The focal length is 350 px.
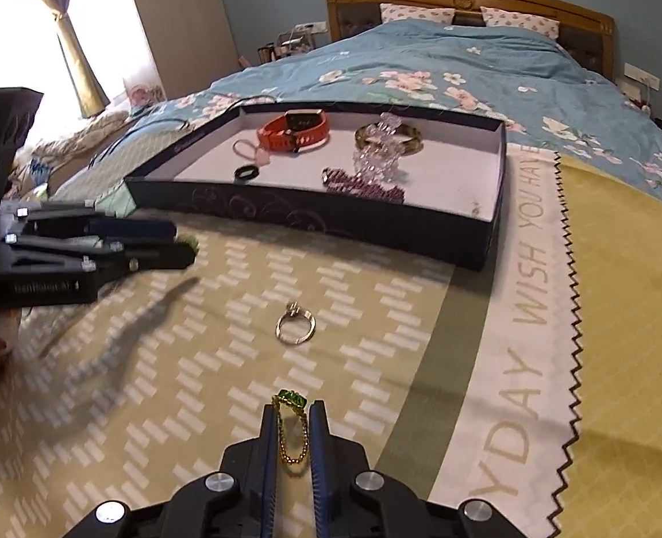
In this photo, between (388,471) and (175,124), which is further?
(175,124)

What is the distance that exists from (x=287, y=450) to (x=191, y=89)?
2837 mm

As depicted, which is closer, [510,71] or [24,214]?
[24,214]

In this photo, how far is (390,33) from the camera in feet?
5.174

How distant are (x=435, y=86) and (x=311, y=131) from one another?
1.845 feet

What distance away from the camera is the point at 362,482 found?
73 millimetres

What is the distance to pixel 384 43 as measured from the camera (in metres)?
1.425

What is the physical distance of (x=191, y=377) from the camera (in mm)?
149

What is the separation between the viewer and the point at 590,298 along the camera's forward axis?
15.9 cm

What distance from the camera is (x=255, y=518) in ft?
0.205

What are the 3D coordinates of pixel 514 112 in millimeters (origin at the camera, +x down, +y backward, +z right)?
(-375, -682, 427)

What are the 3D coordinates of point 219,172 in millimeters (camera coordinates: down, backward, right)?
(-94, -314, -102)

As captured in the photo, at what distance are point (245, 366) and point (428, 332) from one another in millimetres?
85

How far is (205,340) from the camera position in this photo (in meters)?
0.165

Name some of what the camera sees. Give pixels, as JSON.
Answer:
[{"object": "green-stoned gold ring", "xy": [291, 425]}]

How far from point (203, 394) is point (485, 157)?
0.289 metres

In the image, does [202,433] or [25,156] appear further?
[25,156]

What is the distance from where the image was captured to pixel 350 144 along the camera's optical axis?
32.0 centimetres
